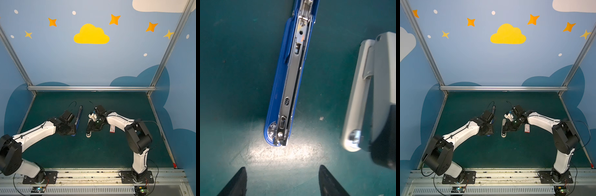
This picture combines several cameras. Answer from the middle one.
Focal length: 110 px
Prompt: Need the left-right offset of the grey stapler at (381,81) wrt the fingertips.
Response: 0.120 m right.

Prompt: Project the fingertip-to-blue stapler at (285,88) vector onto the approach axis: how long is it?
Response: 0.055 m.

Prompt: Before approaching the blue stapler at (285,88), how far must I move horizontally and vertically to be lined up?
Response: 0.005 m right; 0.047 m up.

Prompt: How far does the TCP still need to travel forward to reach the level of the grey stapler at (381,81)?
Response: 0.065 m.

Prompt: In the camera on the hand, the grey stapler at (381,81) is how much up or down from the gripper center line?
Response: 0.051 m up.

